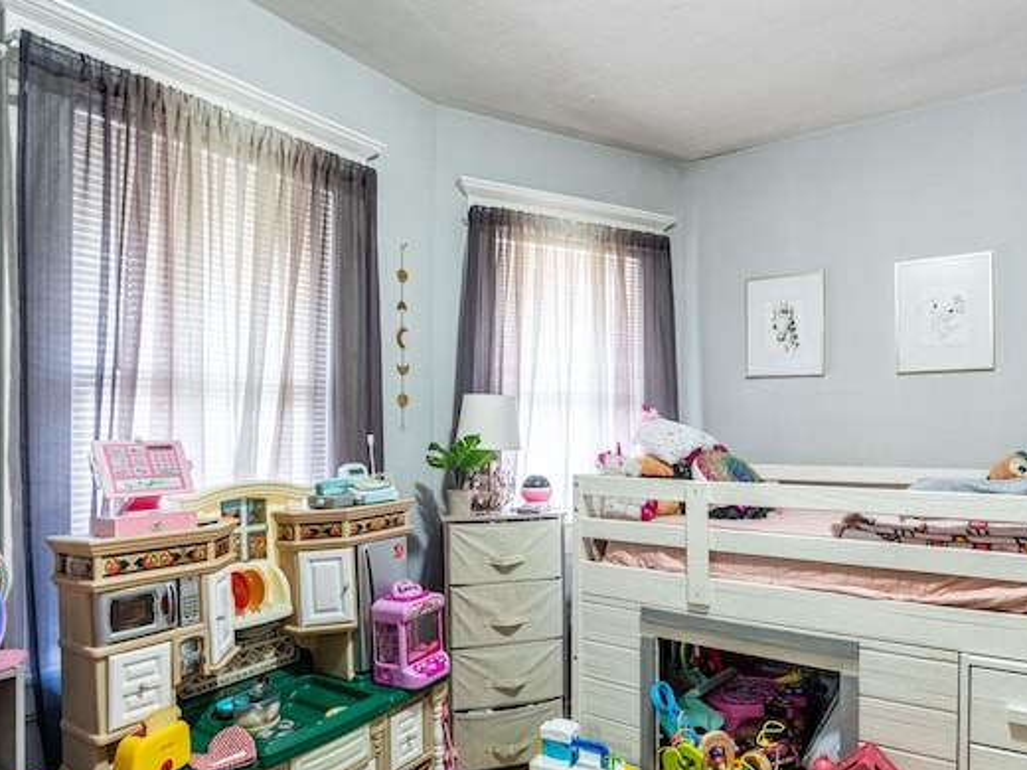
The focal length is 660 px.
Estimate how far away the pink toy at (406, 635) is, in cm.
216.4
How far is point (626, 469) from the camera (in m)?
2.383
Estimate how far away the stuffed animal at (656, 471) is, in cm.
253.4
